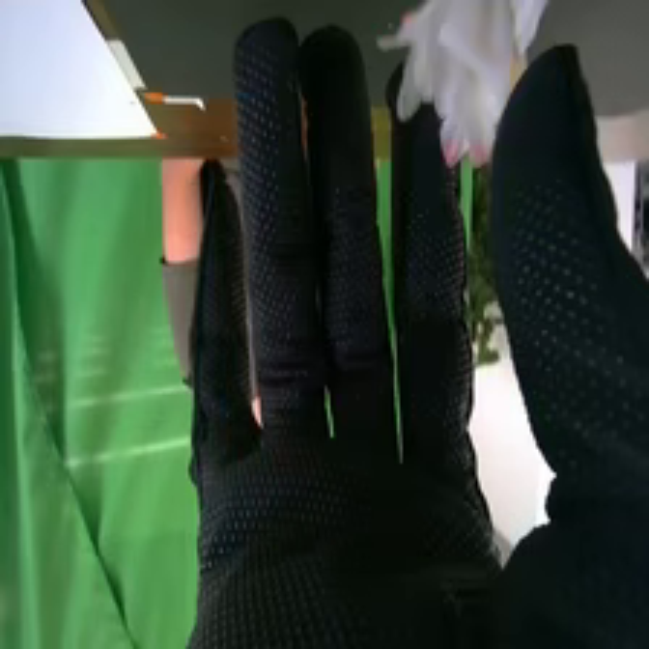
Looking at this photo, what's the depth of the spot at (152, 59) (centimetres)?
17.2 cm
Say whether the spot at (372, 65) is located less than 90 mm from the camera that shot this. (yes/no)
no
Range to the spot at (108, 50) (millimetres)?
164 mm
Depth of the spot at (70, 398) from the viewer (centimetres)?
111.3 cm
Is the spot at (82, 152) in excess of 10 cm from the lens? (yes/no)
yes
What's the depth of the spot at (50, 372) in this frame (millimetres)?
1086 mm
